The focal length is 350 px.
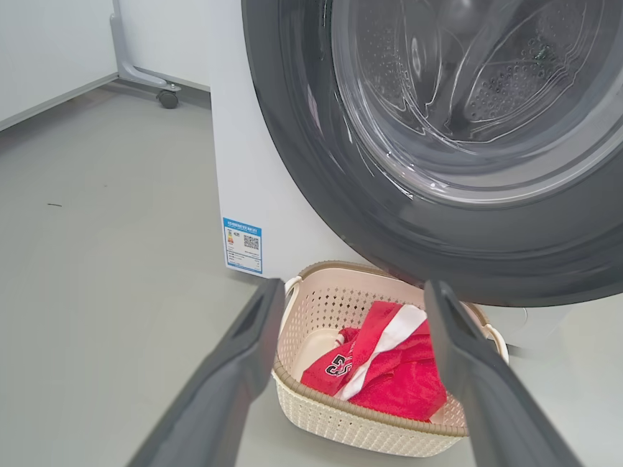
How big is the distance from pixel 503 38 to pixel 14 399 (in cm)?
65.5

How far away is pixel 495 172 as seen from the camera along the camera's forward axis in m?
0.387

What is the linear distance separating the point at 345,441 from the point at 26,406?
0.356 m

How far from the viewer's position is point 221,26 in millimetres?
410

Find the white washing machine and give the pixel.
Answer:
(246, 160)

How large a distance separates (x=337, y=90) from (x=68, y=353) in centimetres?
45.2

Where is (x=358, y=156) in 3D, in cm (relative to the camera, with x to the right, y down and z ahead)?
(5.7, -9.0, 41.8)

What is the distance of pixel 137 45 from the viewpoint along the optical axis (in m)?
1.109

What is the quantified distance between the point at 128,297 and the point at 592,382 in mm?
752

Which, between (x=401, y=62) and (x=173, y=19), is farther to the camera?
(x=173, y=19)

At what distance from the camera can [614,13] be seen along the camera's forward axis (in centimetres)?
28.6

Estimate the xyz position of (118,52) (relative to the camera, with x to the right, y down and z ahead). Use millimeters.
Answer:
(-552, -525, 1114)

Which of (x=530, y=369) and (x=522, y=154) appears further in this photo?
(x=530, y=369)

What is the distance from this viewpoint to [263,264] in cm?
60.7

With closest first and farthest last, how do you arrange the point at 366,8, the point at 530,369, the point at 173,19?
1. the point at 366,8
2. the point at 530,369
3. the point at 173,19

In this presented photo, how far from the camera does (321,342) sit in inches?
19.32

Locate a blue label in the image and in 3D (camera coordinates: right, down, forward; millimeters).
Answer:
[242,246], at (-108, 23, 590)

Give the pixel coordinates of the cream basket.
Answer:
[361, 426]

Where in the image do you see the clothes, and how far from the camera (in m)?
(397,382), 0.402 m

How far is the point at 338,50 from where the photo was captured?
1.264 ft

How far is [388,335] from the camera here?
409 millimetres
